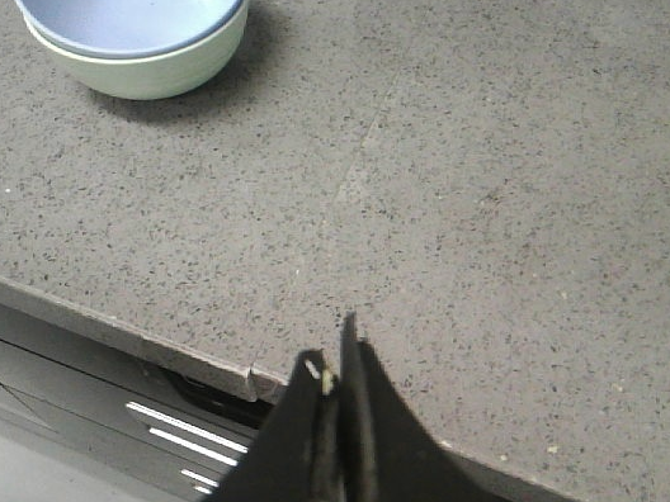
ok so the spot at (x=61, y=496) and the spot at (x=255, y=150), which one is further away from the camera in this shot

The spot at (x=61, y=496) is more distant.

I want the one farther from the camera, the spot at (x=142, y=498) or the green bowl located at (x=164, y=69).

It's the spot at (x=142, y=498).

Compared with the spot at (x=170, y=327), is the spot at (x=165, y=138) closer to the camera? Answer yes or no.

No.

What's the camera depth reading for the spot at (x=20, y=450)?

Maybe 108.4 centimetres.

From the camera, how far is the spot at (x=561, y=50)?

40.9 centimetres from the camera.

